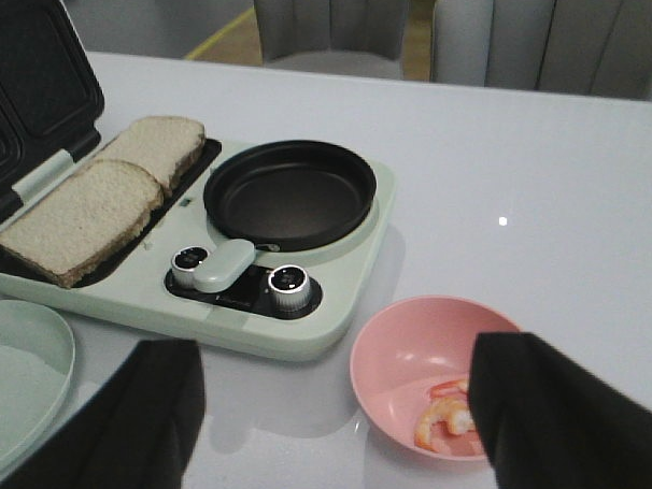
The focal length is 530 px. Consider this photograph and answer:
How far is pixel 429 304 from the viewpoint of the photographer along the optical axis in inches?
16.06

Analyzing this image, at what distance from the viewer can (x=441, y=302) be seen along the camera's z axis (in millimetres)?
407

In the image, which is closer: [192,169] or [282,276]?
[282,276]

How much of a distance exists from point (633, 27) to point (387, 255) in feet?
2.818

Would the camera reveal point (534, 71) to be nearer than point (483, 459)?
No

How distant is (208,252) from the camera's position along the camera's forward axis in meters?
0.435

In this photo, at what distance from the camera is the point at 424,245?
1.801 ft

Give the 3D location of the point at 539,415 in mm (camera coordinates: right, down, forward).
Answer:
(35, 28, 87)

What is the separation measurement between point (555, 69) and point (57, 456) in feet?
4.287

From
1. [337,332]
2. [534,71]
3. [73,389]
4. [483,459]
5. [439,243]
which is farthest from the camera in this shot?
[534,71]

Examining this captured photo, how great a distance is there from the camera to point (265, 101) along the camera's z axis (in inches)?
32.10

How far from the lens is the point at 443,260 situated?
531 mm

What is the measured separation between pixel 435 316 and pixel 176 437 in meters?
0.331

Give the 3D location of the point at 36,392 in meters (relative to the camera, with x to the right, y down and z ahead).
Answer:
(-0.230, 0.118, 0.426)

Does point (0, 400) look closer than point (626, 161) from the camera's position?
Yes

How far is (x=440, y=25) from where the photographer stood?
1135mm

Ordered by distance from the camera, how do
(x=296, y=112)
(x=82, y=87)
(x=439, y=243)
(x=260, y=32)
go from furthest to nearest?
(x=260, y=32) → (x=296, y=112) → (x=82, y=87) → (x=439, y=243)

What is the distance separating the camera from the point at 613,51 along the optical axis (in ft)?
3.566

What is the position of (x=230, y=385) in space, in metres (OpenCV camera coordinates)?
(-0.077, 0.113, 0.430)

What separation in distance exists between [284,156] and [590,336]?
335mm

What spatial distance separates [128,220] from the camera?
475 millimetres

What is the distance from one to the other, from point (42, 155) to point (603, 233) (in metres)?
0.589

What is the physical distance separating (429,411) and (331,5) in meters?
1.566
